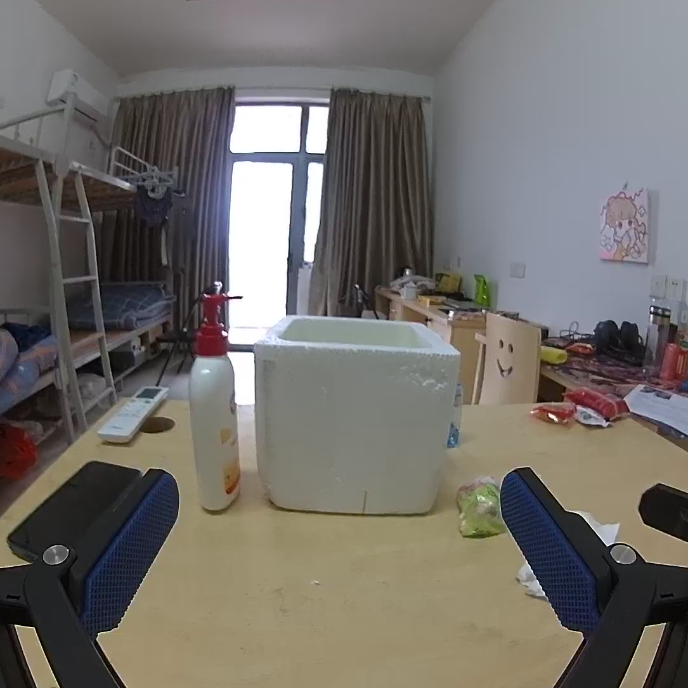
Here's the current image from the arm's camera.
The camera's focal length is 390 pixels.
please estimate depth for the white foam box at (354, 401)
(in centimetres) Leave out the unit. 32.2
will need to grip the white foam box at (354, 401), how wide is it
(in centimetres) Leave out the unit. 16.8
